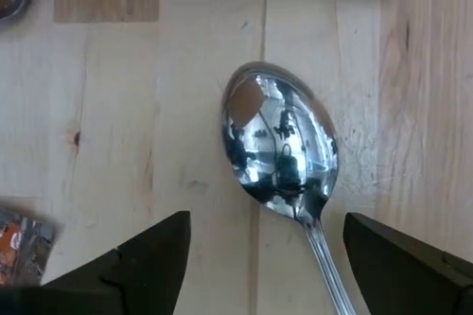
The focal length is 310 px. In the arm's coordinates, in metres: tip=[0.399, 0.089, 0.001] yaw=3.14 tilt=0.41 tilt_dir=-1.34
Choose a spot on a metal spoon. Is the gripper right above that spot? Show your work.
Metal spoon: pixel (278, 128)
Spot straight below the gripper: (270, 220)
Gap right in the image ≈ 0.003 m
Gap up in the image ≈ 0.034 m
Image right, in the arm's axes = (cos(yaw), sin(yaw)) = (cos(3.14), sin(3.14)) = (-1.000, 0.002)
Image up, in the arm's axes = (-sin(yaw), cos(yaw)) = (-0.002, -1.000)
Move = gap right × image right + gap up × image up = 0.003 × (-1.000, 0.002) + 0.034 × (-0.002, -1.000) = (-0.003, -0.034) m
New position = tip + move = (0.399, 0.089) + (-0.003, -0.034) = (0.396, 0.055) m
Length of the move = √((-0.003)² + (-0.034)²) = 0.034 m
Lined up (within 0.02 m)? 0.034 ≥ 0.02, so no
